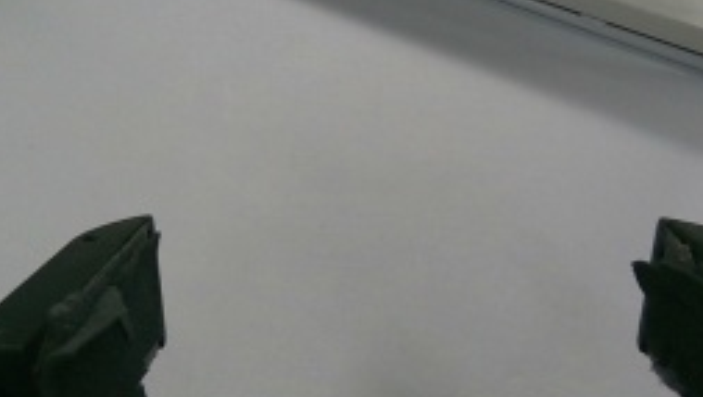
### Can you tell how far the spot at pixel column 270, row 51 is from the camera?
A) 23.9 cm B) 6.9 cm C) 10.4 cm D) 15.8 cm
A

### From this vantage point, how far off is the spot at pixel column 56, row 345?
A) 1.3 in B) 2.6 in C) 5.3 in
B

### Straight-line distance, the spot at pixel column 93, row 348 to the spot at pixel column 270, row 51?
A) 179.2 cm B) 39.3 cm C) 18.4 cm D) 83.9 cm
C

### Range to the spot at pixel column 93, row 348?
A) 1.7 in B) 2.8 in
B

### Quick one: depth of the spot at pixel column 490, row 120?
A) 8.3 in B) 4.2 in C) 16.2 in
A

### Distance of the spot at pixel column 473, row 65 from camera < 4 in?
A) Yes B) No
B

